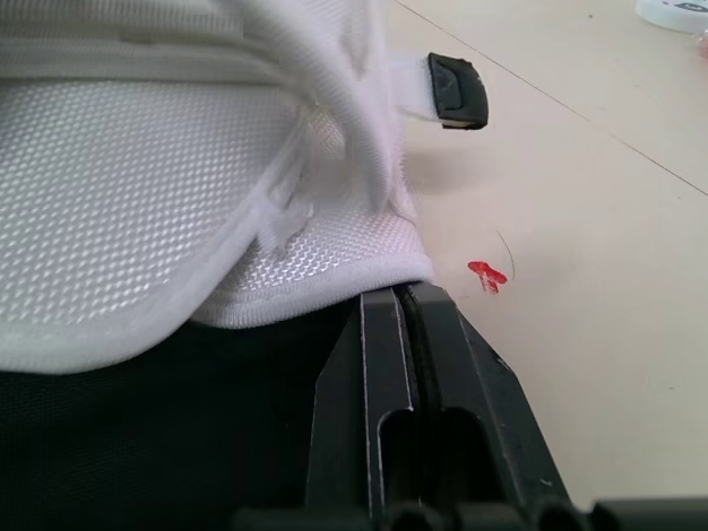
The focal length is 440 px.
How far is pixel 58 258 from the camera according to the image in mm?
70

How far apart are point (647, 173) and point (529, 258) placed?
8.1 centimetres

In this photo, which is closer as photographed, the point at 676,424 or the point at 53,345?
the point at 53,345

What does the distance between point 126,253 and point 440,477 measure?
0.06 metres

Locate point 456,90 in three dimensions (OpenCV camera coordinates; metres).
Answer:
(0.032, -0.055, 0.140)

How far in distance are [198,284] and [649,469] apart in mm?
96

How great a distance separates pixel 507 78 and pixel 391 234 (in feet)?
0.54

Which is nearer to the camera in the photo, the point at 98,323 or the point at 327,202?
the point at 98,323

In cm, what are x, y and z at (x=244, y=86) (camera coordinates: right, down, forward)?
(-2.2, -3.7, 9.0)

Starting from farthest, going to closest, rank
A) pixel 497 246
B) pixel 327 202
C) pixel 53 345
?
pixel 497 246 > pixel 327 202 > pixel 53 345

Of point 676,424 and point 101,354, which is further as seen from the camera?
point 676,424

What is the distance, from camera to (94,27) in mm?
78

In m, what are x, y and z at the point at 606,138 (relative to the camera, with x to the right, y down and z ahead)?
(0.106, -0.053, 0.183)

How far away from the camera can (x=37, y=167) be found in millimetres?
77

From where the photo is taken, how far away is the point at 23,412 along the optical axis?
0.07m

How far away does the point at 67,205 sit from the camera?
0.07 metres

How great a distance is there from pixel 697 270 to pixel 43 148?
0.17 metres

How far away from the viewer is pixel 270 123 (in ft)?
0.29

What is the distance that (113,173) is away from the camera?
79 mm

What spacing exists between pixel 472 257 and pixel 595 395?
48 mm

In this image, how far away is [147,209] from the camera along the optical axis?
77 millimetres

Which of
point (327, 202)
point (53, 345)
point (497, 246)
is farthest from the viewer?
point (497, 246)

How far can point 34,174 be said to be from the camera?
7.6 cm
